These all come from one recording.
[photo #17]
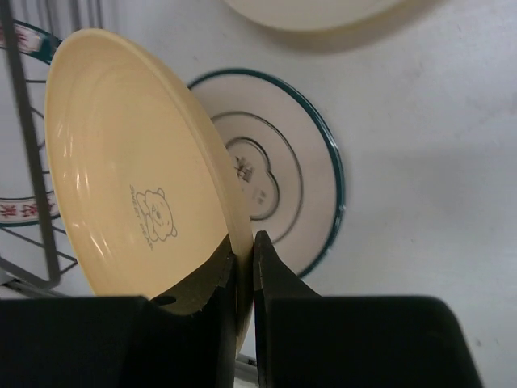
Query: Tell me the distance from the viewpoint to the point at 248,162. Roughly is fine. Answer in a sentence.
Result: Looking through the camera, the point at 248,162 is about 27 cm away.
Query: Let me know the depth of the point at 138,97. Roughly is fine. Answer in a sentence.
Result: Measured from the camera, the point at 138,97 is 17 cm away.
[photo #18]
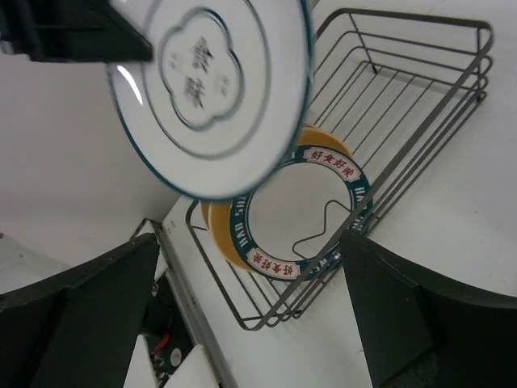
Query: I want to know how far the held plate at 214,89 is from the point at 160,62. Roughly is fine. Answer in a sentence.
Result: distance from the held plate at 214,89 to the point at 160,62 is roughly 5 cm
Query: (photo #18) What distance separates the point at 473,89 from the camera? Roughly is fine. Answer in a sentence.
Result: From the lens, the point at 473,89 is about 38 cm away.
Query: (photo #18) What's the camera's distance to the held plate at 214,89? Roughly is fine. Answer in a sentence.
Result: The distance between the lens and the held plate at 214,89 is 20 cm.
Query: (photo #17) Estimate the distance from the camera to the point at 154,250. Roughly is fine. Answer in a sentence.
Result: The point at 154,250 is at a depth of 21 cm.
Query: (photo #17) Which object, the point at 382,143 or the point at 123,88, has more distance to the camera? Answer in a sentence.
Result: Measured from the camera, the farther of the point at 382,143 and the point at 123,88 is the point at 382,143.
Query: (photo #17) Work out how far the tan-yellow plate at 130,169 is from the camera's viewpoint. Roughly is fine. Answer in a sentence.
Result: In camera coordinates, the tan-yellow plate at 130,169 has a depth of 20 cm.
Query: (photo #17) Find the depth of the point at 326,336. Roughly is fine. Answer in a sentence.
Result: The image puts the point at 326,336 at a depth of 3 cm.
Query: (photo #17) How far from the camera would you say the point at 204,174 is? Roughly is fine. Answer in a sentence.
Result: From where the picture was taken, the point at 204,174 is about 16 cm away.
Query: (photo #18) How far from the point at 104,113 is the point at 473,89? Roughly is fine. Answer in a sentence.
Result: Taking depth into account, the point at 473,89 and the point at 104,113 are 67 cm apart.
